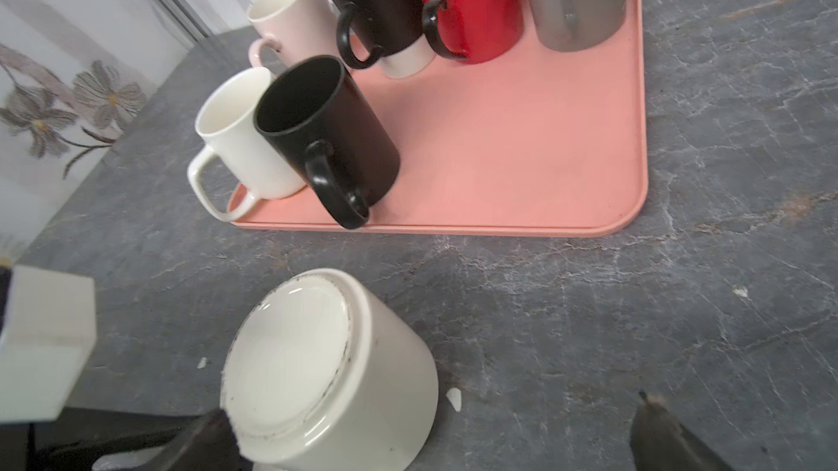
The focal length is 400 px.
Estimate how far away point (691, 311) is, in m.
0.214
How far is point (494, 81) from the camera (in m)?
0.371
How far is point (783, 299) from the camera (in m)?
0.201
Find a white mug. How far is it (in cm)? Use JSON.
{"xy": [328, 392], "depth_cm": 16.1}
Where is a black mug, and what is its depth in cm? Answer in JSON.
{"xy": [316, 119], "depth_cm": 27.9}
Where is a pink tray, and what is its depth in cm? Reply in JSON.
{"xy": [517, 134], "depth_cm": 32.5}
